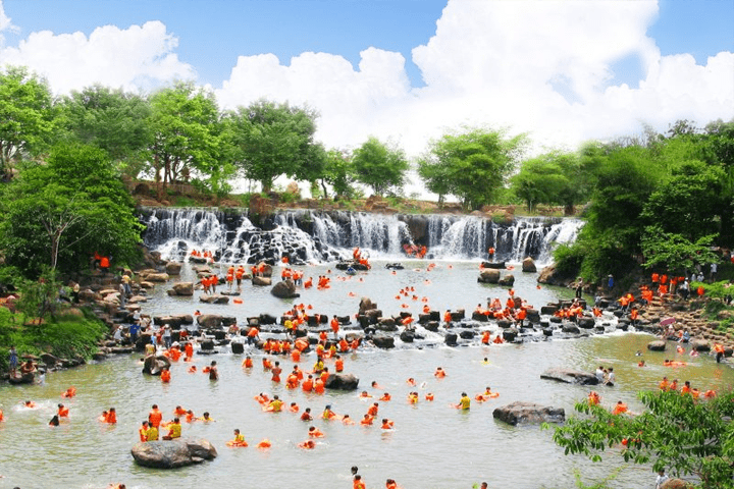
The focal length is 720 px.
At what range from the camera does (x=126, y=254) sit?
194 ft

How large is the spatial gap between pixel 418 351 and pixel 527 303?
1775cm

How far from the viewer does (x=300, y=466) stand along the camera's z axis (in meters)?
24.7

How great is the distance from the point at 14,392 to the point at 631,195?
156ft

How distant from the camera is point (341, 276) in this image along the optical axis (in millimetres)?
68875

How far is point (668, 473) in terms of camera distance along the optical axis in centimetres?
2431

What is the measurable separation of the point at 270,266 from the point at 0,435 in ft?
146

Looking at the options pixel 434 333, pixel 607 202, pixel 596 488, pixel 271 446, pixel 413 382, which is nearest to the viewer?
pixel 596 488

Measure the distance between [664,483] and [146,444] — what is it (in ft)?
56.6

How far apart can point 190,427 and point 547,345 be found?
24.2m

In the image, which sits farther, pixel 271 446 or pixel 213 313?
pixel 213 313

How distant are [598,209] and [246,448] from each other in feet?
147

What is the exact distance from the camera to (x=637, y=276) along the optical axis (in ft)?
193

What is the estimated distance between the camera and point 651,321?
50375 millimetres

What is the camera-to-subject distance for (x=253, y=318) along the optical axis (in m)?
45.4

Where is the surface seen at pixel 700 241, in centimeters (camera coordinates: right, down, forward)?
(2504, -19, 5431)

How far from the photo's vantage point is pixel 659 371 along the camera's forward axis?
127ft

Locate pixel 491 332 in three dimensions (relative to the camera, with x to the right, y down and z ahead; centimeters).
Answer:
(800, 565, 4638)

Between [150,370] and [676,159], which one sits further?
[676,159]

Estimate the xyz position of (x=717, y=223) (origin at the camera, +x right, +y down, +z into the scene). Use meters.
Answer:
(27.81, -1.66, 57.50)

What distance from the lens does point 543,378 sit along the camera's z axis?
3662cm

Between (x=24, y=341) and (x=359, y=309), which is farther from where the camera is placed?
(x=359, y=309)

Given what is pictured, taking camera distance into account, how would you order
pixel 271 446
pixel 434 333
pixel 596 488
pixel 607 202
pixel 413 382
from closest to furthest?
pixel 596 488
pixel 271 446
pixel 413 382
pixel 434 333
pixel 607 202
